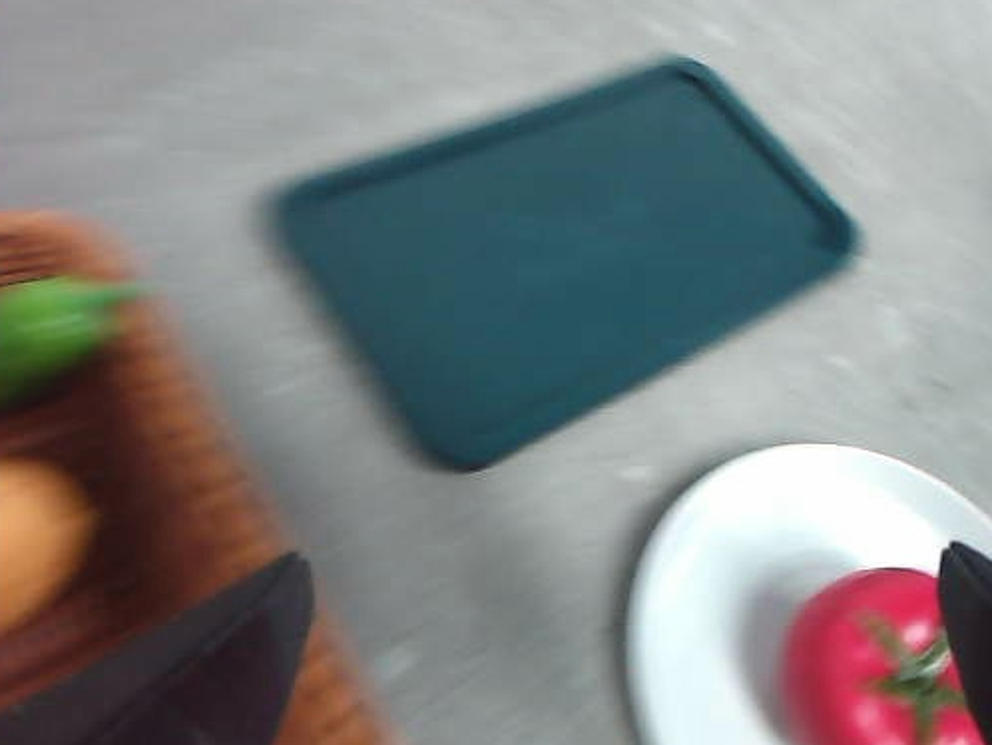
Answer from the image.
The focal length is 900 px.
(1) What's the sideways direction that gets the gripper clear of the green pepper at (40, 325)?
(a) right
(b) left
Solution: a
(2) select left or right: which way must the tomato at (873, 694) move to be horizontally centred in the image?
(a) right
(b) left
Solution: b
(3) Moving 11 centimetres along the pointing direction, do the gripper's fingertips undershoot the tomato at (873, 694)?
(a) Yes
(b) No
Solution: a
(4) With respect to the picture, does the tomato at (873, 694) head down or up to reach the green pepper at (40, 325)?
(a) down
(b) up
Solution: b
